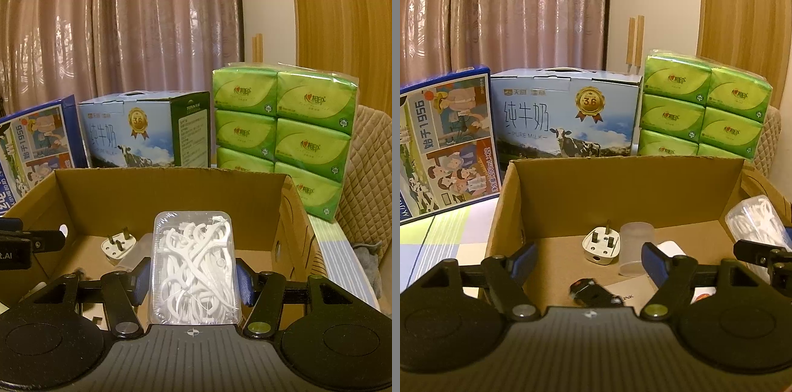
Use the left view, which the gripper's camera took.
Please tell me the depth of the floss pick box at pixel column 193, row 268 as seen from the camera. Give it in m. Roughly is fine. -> 0.12 m.
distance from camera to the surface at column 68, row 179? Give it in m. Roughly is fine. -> 0.30 m.
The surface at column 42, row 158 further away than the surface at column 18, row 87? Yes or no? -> No.
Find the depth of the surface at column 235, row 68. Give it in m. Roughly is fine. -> 0.36 m.
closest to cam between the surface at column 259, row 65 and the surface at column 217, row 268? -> The surface at column 217, row 268.
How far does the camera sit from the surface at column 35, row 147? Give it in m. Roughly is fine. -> 0.36 m.
